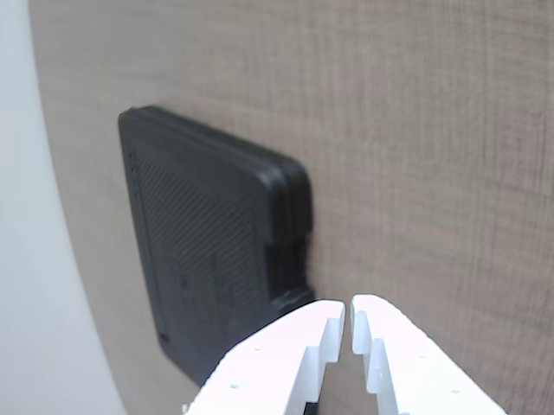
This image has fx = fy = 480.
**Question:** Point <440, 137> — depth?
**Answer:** I'd estimate 12.3 centimeters.

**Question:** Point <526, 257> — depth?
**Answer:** I'd estimate 11.6 centimeters.

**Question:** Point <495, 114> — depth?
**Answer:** I'd estimate 10.9 centimeters.

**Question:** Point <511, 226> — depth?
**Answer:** I'd estimate 11.7 centimeters.

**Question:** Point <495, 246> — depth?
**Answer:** I'd estimate 12.2 centimeters.

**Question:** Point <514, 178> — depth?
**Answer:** I'd estimate 11.2 centimeters.

